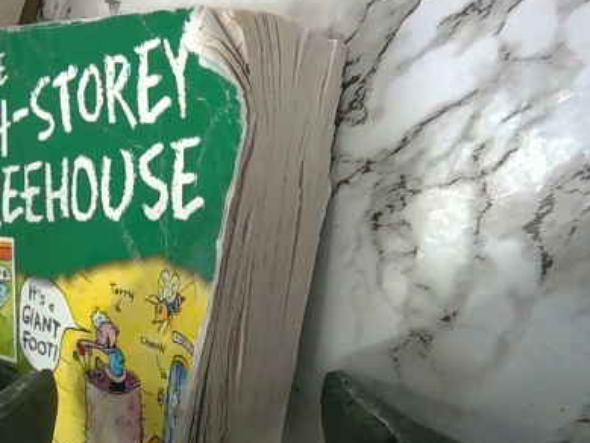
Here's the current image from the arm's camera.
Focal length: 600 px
> Need depth of the green book at x=143, y=155 from the camera.
I'd estimate 13.1 centimetres.
> Tell me the sideways offset of the green book at x=143, y=155 relative to the end effector.
About 0.9 centimetres to the left, I think.
